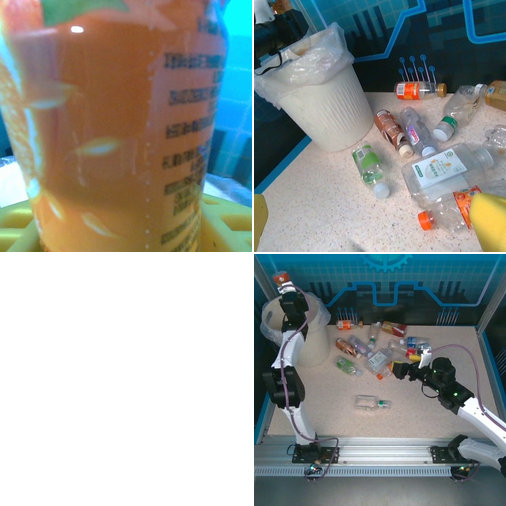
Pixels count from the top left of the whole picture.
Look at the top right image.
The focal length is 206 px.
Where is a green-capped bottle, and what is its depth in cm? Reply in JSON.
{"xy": [450, 118], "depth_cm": 48.0}
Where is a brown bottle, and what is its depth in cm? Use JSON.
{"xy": [390, 129], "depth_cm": 53.7}
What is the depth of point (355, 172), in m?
0.548
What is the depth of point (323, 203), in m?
0.515
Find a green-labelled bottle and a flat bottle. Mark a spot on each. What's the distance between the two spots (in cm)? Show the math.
Green-labelled bottle: at (368, 168), depth ≈ 46.1 cm
Flat bottle: at (437, 170), depth ≈ 38.6 cm
Offset across the image ≈ 13.0 cm
Depth offset = 46.1 − 38.6 = 7.5 cm
Total distance = √(offset across the image² + depth offset²) = √(13.0² + 7.5²) = 15.0 cm
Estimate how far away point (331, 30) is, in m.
0.505
